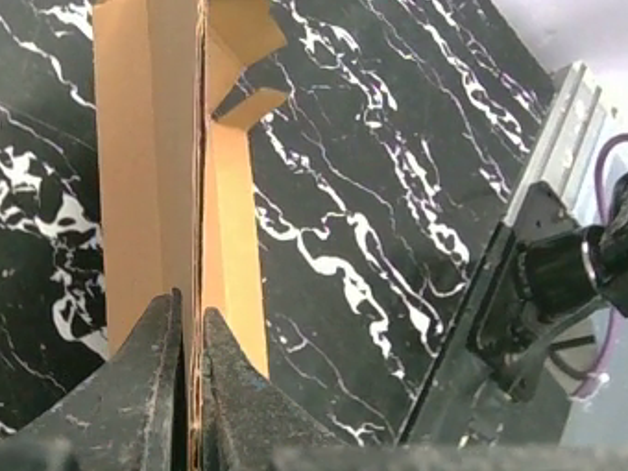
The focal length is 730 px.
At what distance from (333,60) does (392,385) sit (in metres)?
0.231

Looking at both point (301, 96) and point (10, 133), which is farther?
point (301, 96)

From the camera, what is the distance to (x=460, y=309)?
0.548 meters

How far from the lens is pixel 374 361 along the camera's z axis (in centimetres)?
47.0

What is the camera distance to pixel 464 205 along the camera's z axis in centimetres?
58.6

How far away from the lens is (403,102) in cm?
57.2

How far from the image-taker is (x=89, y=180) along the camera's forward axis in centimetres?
36.6

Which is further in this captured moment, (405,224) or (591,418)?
(591,418)

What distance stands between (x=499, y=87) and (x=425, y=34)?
98 mm

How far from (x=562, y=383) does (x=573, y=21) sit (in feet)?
1.212

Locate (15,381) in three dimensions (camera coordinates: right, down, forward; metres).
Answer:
(-0.134, 0.066, 0.311)

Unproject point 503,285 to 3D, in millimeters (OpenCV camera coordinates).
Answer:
(140, 37, 575)

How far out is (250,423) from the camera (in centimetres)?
8.5

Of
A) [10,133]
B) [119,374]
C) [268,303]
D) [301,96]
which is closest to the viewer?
[119,374]

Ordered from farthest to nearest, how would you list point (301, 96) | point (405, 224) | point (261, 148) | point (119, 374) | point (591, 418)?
point (591, 418) > point (405, 224) > point (301, 96) > point (261, 148) > point (119, 374)

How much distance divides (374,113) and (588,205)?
0.282m

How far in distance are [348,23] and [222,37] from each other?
217 millimetres

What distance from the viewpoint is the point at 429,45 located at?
24.41 inches

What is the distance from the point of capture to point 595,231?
0.559 m

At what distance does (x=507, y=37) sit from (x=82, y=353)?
0.533 meters

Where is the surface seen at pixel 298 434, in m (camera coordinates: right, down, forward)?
(-0.002, 0.022, 0.082)

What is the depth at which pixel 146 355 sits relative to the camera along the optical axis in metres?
0.108

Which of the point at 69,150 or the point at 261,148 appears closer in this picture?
the point at 69,150
